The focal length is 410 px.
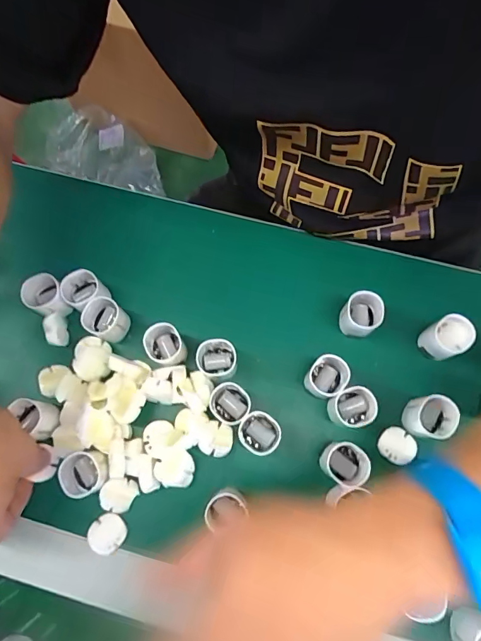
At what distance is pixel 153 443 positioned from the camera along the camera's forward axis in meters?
0.323

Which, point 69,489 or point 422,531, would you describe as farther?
point 69,489

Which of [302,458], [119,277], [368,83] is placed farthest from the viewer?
[119,277]

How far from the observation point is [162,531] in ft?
1.019

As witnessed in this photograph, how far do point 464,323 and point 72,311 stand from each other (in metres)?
0.323

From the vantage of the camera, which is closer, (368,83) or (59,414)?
(368,83)

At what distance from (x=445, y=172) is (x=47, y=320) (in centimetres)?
30.9

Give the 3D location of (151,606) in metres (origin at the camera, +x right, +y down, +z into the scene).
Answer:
(-0.064, 0.204, 0.294)

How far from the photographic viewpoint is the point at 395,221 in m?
0.357

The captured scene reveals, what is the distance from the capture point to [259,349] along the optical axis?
410 millimetres

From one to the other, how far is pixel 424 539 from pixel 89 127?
118.7 centimetres

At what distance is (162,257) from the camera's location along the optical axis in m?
0.394

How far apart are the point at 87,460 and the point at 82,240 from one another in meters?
0.198

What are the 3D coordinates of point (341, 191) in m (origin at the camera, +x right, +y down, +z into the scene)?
(0.077, -0.099, 0.315)

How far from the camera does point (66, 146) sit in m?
1.096

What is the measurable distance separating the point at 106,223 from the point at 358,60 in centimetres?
24.7

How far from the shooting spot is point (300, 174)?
0.325 meters

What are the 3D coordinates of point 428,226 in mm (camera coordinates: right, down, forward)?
(160, -80, 350)

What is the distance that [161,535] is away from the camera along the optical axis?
309 millimetres

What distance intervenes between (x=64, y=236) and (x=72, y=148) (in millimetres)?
864

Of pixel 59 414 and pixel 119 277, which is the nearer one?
pixel 59 414

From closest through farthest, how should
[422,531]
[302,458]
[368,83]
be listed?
[422,531], [368,83], [302,458]

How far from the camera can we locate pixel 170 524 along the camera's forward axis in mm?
314
